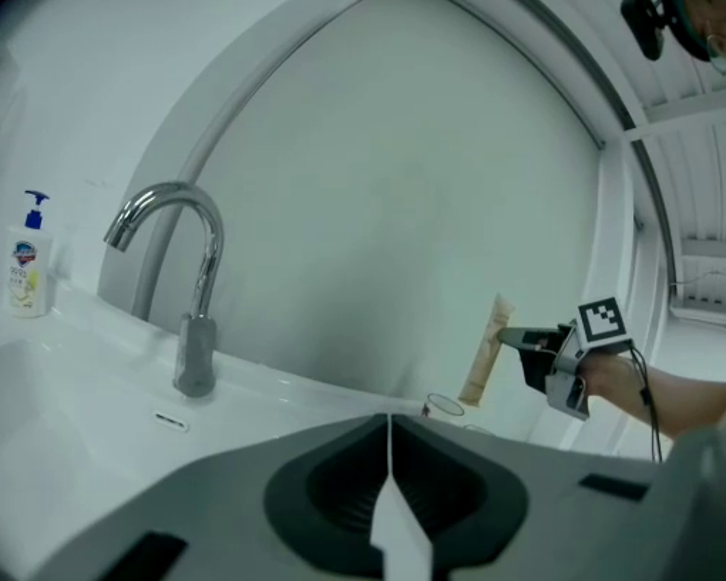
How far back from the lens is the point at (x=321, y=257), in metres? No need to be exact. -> The estimated depth of the point at (x=321, y=257) from the camera is 0.50 m.
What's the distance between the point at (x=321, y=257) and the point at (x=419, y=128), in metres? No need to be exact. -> The estimated distance from the point at (x=419, y=128) to the point at (x=321, y=257) is 0.46 m.
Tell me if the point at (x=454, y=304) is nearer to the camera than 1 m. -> Yep.
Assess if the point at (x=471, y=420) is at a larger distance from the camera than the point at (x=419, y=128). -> Yep.
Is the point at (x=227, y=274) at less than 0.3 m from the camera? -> Nope.
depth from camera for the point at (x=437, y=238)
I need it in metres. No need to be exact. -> The z-distance from the camera to the point at (x=437, y=238) is 0.56 m.
